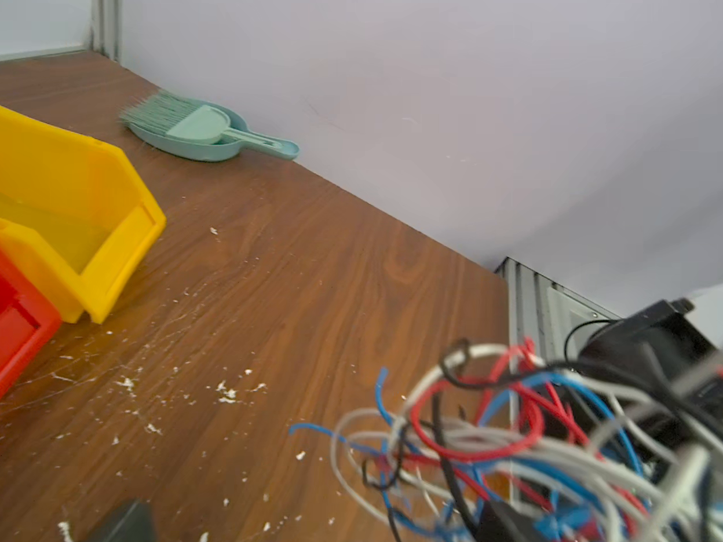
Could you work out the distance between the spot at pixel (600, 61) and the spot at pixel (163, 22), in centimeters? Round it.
58
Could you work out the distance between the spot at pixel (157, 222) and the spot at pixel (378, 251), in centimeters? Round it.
26
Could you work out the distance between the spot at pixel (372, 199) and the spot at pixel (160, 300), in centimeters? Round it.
37
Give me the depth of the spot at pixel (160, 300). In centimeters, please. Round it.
31
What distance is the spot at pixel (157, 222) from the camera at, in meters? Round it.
0.31
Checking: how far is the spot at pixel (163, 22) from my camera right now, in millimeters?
571
